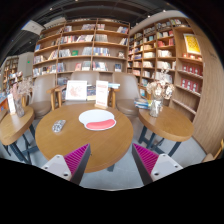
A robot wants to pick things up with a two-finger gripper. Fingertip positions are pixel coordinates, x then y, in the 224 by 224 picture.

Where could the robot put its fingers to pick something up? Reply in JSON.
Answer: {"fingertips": [[52, 125], [65, 127]]}

